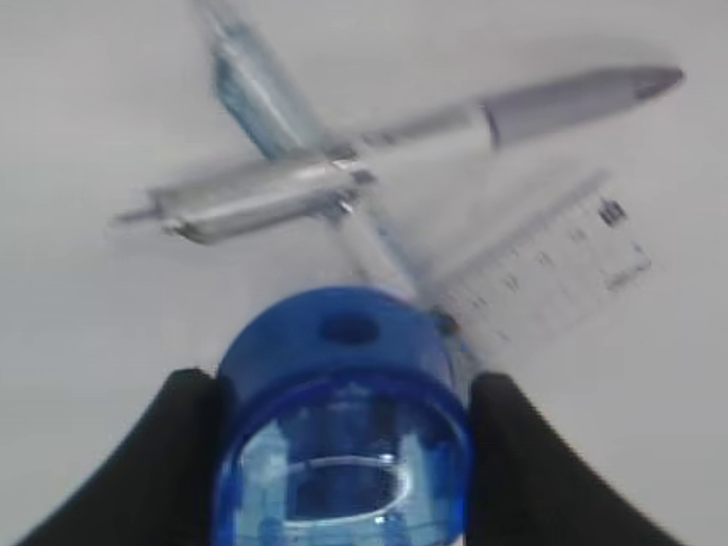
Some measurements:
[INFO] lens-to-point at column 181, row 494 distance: 92 millimeters
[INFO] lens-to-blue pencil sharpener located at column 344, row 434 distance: 102 millimeters
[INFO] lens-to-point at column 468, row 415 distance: 107 millimeters
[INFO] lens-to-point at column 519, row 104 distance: 206 millimeters
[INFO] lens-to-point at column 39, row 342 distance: 221 millimeters
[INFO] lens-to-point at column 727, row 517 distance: 252 millimeters
